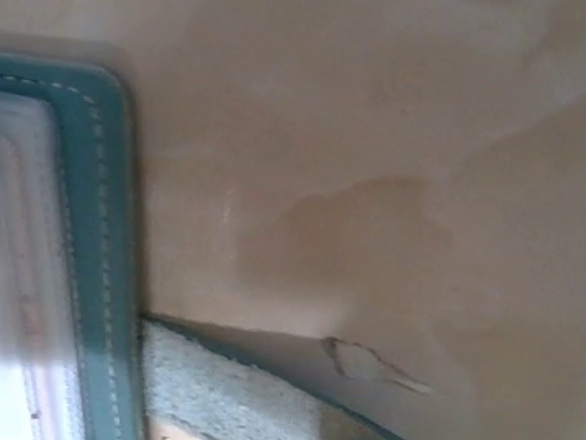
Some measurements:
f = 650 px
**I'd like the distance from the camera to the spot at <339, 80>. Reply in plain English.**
Approximately 7.8 cm.

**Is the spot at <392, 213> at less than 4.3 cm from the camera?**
nope

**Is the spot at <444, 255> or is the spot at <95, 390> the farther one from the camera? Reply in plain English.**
The spot at <95, 390> is further away.

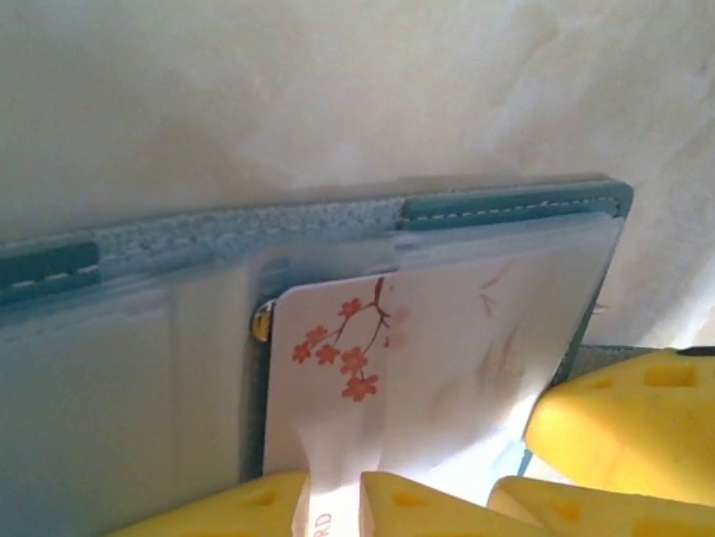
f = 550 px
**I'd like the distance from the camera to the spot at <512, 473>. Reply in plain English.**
Approximately 13.2 cm.

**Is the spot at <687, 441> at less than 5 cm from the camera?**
nope

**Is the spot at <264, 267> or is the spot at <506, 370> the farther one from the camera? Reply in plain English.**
The spot at <506, 370> is further away.

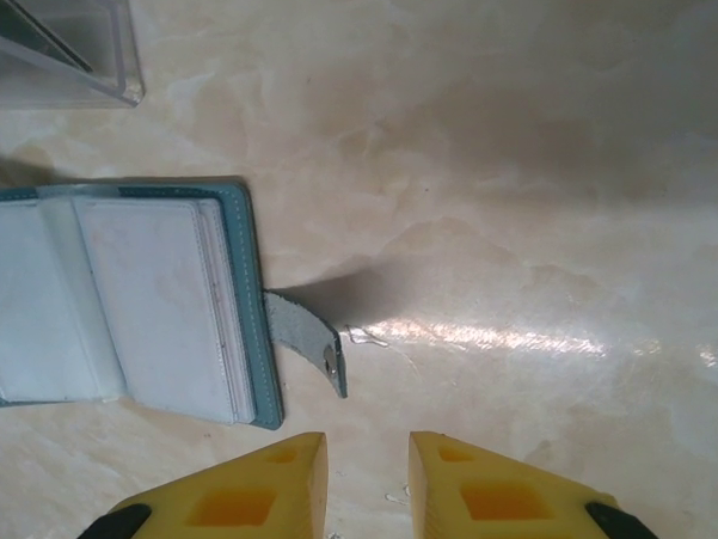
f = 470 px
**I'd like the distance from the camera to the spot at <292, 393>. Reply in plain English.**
Approximately 19.4 cm.

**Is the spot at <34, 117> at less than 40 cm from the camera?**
yep

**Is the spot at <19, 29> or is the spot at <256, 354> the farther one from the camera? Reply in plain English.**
The spot at <256, 354> is further away.

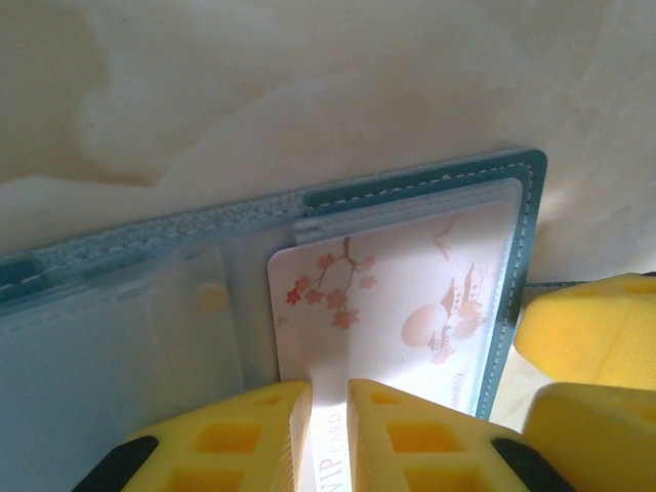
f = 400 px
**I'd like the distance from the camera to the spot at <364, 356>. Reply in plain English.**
Approximately 9.8 cm.

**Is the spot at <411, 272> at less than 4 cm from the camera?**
nope

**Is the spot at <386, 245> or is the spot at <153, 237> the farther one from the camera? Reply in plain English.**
The spot at <386, 245> is further away.

